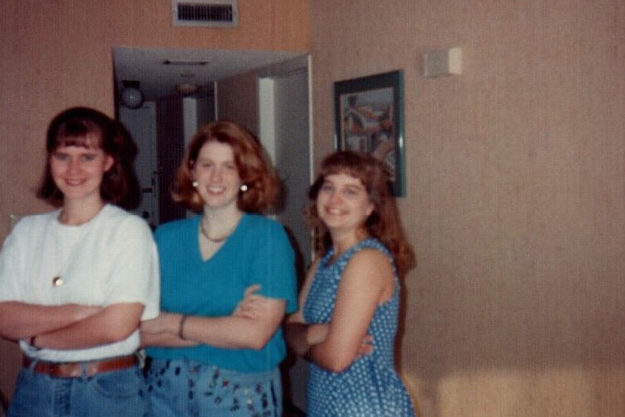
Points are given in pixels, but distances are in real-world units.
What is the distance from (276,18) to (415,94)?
4.14 ft

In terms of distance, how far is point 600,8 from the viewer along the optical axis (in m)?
2.26

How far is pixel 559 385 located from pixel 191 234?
1.45m

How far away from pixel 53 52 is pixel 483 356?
2.60 metres

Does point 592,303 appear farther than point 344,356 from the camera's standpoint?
Yes

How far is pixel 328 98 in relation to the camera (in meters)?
3.97

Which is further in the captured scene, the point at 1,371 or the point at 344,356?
the point at 1,371

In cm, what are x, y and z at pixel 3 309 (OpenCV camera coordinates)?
(-74, 24, 166)

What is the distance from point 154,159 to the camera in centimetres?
750

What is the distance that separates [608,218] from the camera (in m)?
2.26

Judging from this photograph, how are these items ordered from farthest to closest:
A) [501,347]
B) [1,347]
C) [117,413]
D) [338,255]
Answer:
[1,347] → [501,347] → [338,255] → [117,413]

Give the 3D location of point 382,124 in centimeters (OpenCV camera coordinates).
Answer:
(34, -41, 346)

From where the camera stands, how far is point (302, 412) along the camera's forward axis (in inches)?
175

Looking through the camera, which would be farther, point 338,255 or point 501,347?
point 501,347

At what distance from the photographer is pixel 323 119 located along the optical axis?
4.04m

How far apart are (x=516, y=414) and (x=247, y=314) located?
57.5 inches

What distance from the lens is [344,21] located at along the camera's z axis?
380 centimetres

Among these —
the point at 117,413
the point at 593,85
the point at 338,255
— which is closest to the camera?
the point at 117,413

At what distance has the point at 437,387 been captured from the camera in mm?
3117

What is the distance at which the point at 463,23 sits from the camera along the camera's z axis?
288 centimetres

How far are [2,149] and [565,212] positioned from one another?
2709 mm

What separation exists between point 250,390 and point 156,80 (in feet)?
13.5

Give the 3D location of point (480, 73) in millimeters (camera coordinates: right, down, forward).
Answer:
(662, -532, 2792)
